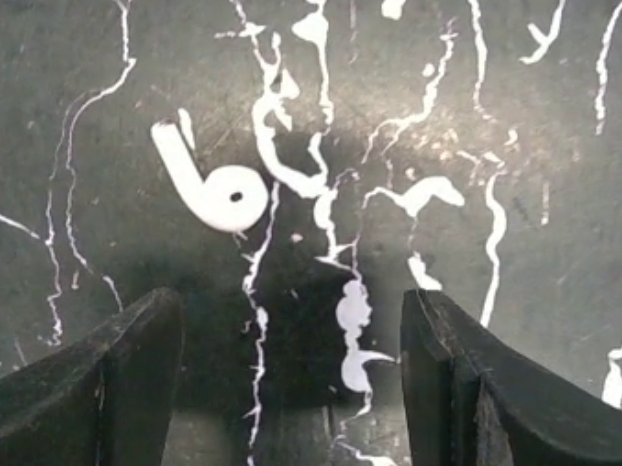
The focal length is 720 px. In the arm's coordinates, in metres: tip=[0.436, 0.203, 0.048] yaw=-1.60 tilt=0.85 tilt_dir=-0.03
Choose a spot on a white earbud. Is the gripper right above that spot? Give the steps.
White earbud: at (228, 200)
Spot straight below the gripper: (293, 284)
Offset right in the picture ≈ -0.017 m
Offset up in the picture ≈ 0.021 m
Picture right, in the arm's axes = (cos(yaw), sin(yaw)) = (cos(-1.60), sin(-1.60)) = (-0.029, -1.000)
Picture up, in the arm's axes = (-sin(yaw), cos(yaw)) = (1.000, -0.029)
Move = offset right × picture right + offset up × picture up = -0.017 × (-0.029, -1.000) + 0.021 × (1.000, -0.029) = (0.021, 0.016) m
Goal = tip + move = (0.436, 0.203) + (0.021, 0.016) = (0.457, 0.219) m
Length of the move = √(0.021² + 0.016²) = 0.026 m
Lined up (within 0.02 m)? 0.026 ≥ 0.02, so no
